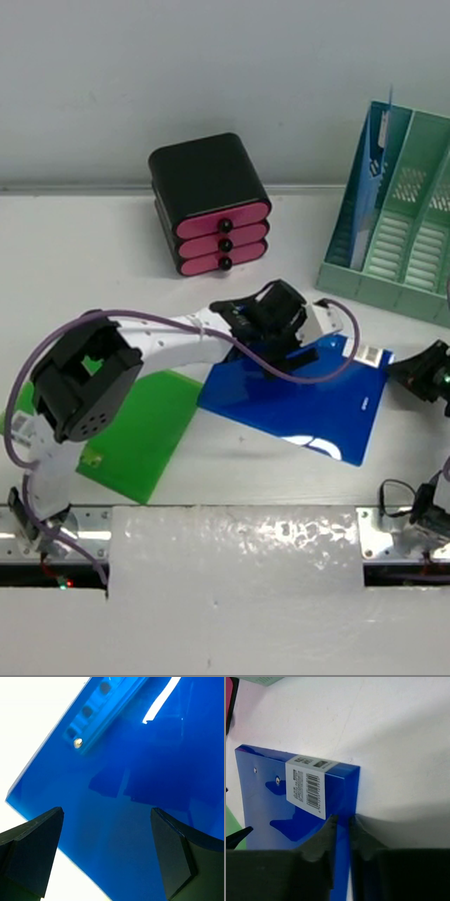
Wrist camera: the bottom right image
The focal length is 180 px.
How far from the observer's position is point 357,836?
4.03 inches

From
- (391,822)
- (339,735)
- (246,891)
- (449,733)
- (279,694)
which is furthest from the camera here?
(279,694)

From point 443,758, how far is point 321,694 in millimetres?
122

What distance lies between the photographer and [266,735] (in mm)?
270

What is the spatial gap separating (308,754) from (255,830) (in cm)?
22.6

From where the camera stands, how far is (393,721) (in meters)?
0.114

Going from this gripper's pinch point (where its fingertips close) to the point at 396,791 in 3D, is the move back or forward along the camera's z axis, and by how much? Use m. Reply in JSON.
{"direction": "back", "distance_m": 0.032}

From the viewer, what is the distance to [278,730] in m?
0.240

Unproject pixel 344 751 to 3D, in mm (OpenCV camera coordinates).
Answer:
(5, -31, 150)

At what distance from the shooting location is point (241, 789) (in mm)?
373

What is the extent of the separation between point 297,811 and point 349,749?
0.316 feet

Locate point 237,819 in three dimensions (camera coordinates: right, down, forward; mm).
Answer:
(-249, 77, 459)

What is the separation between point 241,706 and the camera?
0.352 meters

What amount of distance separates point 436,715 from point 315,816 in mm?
127

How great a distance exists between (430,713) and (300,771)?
0.388 ft

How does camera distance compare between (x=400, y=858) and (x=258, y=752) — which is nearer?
(x=400, y=858)

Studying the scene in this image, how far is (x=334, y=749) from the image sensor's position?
0.159 m

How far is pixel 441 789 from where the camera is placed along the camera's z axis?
3.75 inches

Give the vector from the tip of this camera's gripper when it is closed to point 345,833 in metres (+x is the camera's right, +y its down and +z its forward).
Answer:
(0.003, 0.013, 0.005)

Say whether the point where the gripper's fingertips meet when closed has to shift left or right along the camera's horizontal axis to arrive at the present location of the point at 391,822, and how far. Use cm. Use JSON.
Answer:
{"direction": "right", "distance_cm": 3.3}

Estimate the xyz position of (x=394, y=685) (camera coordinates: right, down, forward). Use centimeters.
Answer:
(3.5, -6.4, 11.1)

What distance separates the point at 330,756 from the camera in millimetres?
164

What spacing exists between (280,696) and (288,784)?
0.368ft

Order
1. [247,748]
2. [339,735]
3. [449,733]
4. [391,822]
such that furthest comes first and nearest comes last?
[247,748]
[339,735]
[391,822]
[449,733]

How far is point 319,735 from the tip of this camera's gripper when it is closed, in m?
0.081

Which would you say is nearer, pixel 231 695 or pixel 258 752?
pixel 258 752

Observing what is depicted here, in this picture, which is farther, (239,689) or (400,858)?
(239,689)
